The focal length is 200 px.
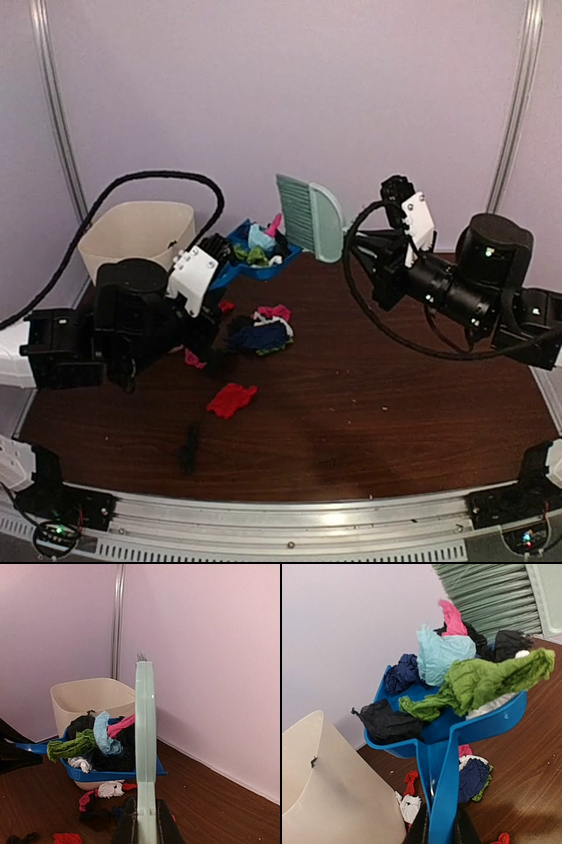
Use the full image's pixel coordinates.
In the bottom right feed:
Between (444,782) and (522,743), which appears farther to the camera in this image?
(522,743)

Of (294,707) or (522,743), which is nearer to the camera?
(522,743)

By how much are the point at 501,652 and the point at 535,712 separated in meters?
0.420

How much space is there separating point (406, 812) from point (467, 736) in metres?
0.332

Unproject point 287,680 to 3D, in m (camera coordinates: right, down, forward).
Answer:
(-0.392, -0.069, 0.483)

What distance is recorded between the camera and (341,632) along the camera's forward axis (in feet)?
1.641

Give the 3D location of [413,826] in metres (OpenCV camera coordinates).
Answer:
(-0.004, 0.050, 0.069)

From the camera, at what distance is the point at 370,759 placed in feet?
1.884

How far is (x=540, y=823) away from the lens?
0.254 m

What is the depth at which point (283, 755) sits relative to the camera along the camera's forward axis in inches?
13.23

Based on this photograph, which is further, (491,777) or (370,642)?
(370,642)

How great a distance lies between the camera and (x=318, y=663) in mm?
506

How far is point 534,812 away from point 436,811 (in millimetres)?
320

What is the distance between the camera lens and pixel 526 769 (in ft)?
1.131

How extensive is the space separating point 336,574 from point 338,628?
15.5 centimetres

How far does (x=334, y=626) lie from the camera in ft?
1.590

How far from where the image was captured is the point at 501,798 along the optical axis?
32.8 cm

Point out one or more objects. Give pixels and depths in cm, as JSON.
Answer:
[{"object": "cream bin", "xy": [313, 792], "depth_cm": 18.1}, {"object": "blue dustpan", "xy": [481, 728], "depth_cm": 9.6}]
